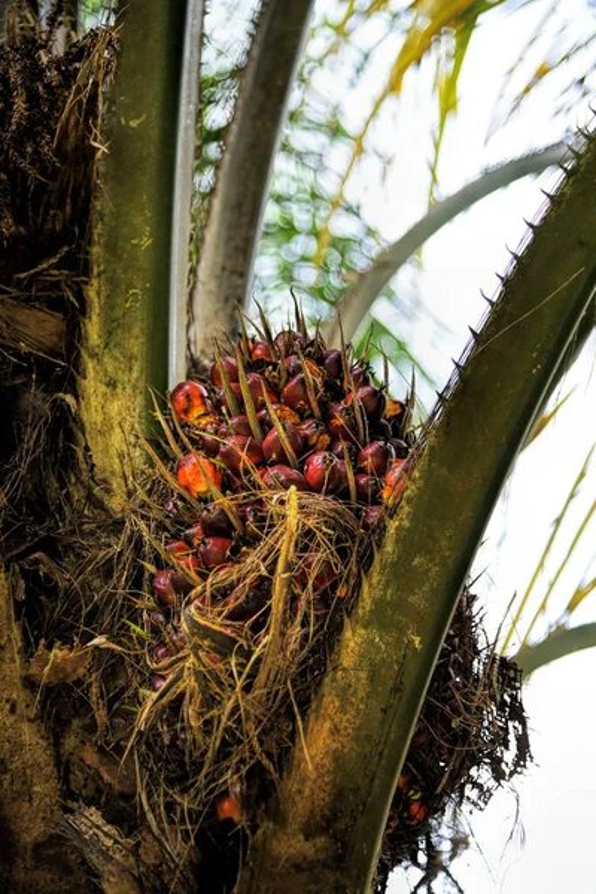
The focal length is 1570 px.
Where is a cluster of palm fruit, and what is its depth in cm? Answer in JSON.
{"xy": [265, 455], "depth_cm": 132.3}
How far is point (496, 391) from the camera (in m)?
1.171
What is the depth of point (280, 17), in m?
1.574
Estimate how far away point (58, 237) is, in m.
1.449
